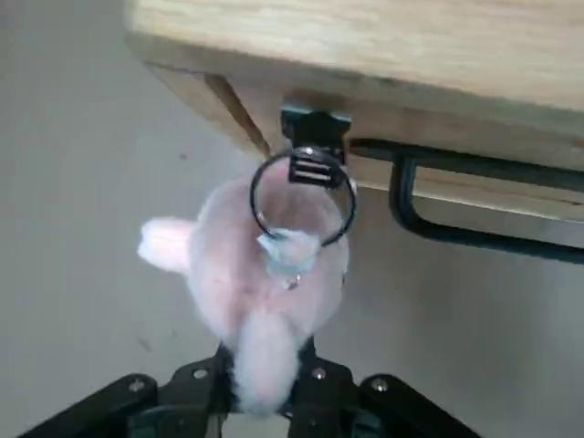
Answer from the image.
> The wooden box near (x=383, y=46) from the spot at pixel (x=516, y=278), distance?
42.4cm
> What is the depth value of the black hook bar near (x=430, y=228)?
13.7cm
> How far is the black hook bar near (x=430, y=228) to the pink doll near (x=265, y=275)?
6.6cm
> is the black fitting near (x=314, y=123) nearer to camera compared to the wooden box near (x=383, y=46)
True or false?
False
